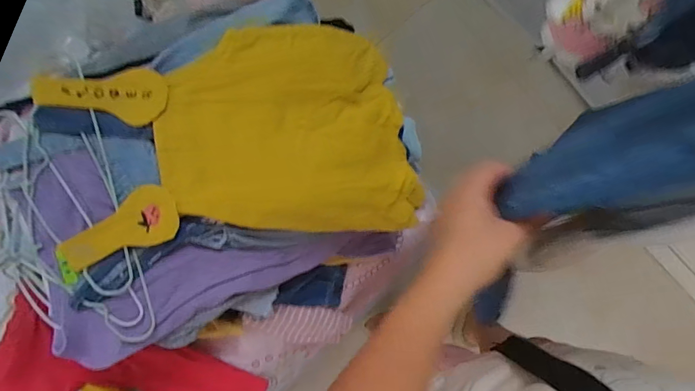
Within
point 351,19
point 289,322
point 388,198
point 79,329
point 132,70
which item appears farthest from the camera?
point 351,19

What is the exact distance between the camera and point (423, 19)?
48.84 inches

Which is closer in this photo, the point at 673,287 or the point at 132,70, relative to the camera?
the point at 132,70

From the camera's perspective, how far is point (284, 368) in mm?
772

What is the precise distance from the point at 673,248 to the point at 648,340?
30.9cm

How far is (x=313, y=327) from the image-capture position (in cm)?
74.3

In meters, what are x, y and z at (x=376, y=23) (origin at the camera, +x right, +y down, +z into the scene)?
(0.087, -0.519, 1.222)

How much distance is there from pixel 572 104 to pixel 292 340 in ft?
3.40

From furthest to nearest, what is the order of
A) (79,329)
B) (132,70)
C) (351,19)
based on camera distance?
(351,19) → (132,70) → (79,329)

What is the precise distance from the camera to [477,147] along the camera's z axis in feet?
4.16

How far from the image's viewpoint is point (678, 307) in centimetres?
122.7

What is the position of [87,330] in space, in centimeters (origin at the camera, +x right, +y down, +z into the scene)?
(-30.1, 15.6, 46.8)

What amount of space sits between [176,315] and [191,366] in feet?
0.81

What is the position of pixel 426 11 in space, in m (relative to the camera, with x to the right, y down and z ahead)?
(0.241, -0.565, 1.241)

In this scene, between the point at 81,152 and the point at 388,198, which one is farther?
the point at 388,198

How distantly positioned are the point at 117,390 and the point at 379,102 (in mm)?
674

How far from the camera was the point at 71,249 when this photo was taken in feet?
1.54

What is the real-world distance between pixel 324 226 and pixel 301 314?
23.7 cm

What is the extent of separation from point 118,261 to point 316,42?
38.9 centimetres

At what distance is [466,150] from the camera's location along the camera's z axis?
1.27 meters

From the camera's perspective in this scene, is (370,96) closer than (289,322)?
Yes

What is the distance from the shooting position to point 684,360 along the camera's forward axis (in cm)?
122.8

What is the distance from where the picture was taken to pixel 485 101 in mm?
1255
